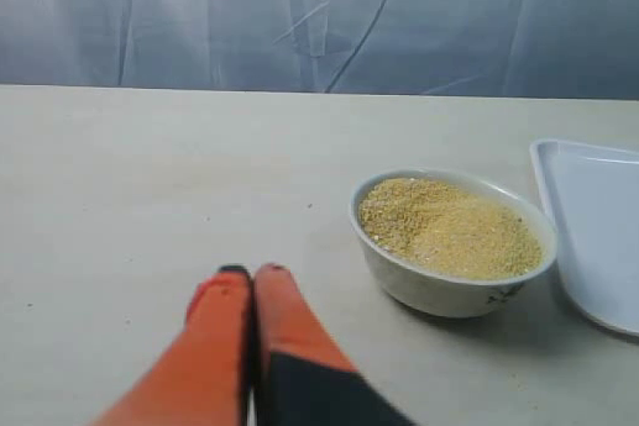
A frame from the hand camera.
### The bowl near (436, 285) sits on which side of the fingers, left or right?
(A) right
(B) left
A

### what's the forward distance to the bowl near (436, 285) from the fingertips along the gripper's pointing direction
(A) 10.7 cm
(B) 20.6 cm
B

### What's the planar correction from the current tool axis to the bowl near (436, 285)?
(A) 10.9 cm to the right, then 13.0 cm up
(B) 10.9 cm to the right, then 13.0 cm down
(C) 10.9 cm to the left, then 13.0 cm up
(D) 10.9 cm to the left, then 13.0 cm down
B

